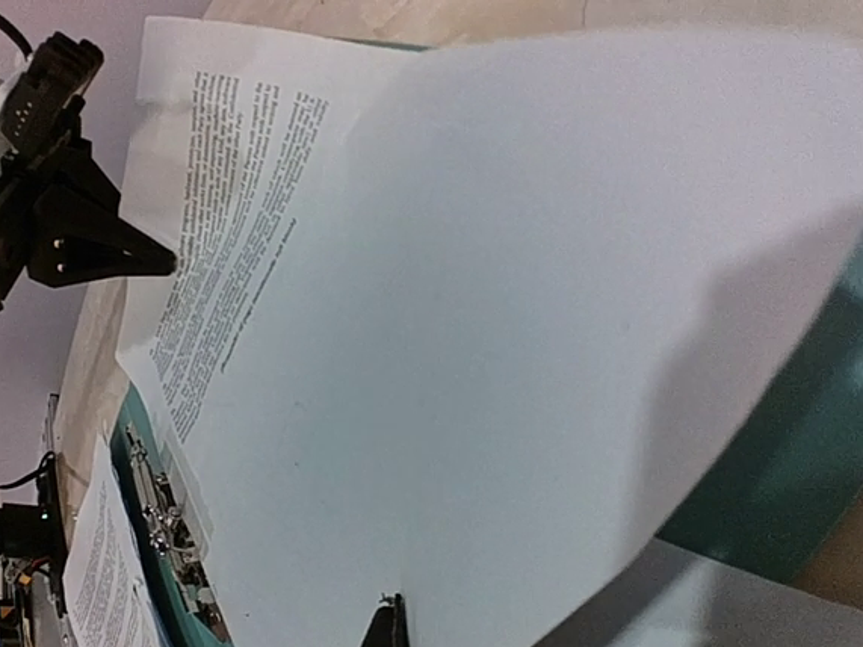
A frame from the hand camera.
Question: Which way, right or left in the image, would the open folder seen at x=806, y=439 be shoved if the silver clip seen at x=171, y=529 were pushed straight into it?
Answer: Right

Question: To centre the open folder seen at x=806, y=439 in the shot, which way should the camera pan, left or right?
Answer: Right

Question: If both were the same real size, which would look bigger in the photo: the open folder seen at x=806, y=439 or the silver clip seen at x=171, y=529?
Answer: The open folder

